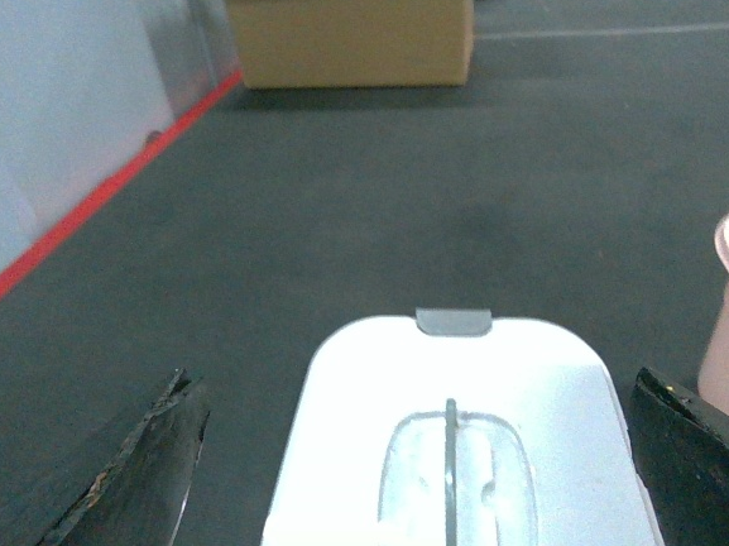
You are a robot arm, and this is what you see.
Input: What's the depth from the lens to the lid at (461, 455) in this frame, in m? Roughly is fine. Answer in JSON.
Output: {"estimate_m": 0.35}
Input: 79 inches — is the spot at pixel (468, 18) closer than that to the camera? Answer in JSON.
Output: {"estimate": true}
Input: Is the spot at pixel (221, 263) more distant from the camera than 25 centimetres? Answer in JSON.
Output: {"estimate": true}
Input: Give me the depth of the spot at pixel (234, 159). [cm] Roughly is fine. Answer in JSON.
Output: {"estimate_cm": 82}
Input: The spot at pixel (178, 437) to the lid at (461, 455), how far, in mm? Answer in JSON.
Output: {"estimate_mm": 294}
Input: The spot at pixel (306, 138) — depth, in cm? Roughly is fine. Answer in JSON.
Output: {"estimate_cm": 86}
